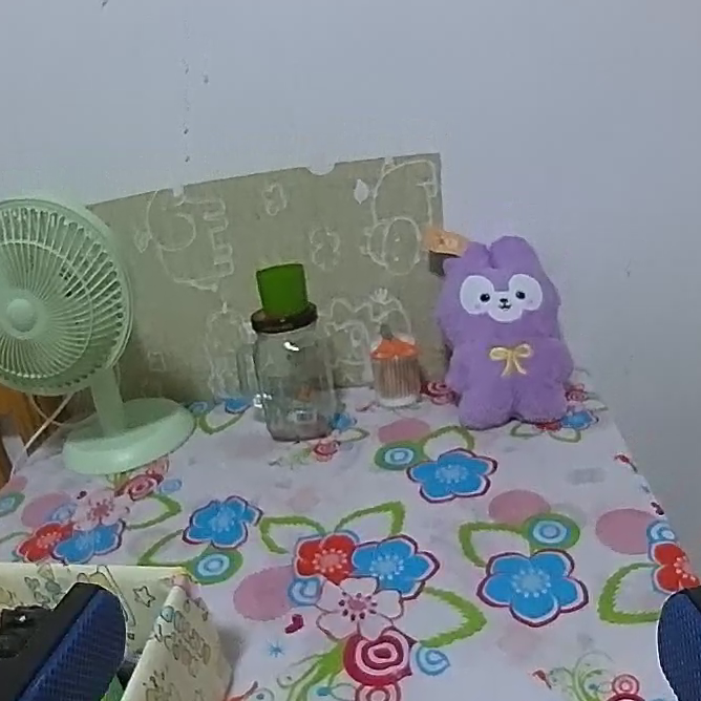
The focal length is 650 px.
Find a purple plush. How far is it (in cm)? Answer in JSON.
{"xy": [496, 310], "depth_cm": 68.7}
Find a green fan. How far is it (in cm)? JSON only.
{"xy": [36, 281], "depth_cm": 55.4}
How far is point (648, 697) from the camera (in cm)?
34.7
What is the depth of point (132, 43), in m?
0.657
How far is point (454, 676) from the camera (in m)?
0.390
